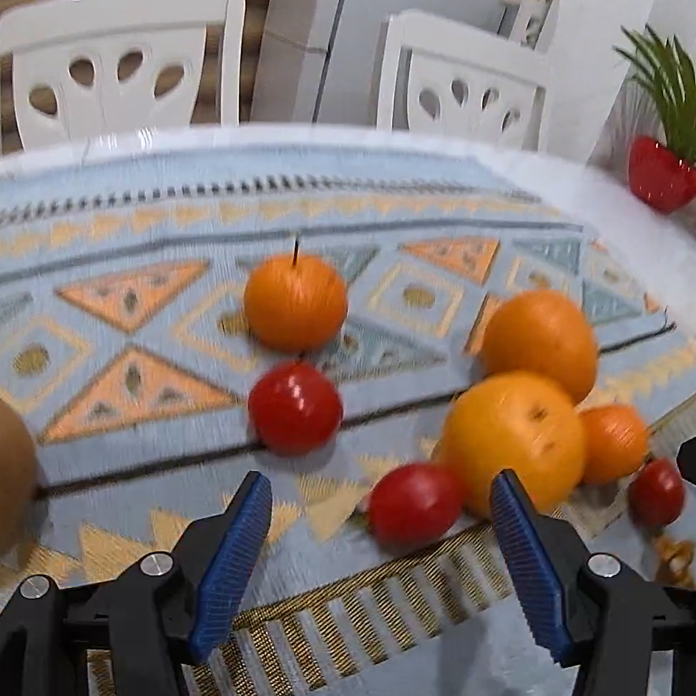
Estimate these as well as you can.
If a divider were set up midway between the red tomato at (292,403) and the round tomato at (657,487), which compartment would the red tomato at (292,403) end up in, from the camera's view: right or left?
left

From the camera's view, is the claim 'the red tomato at (292,403) is not left of the round tomato at (657,487)' mistaken?
yes

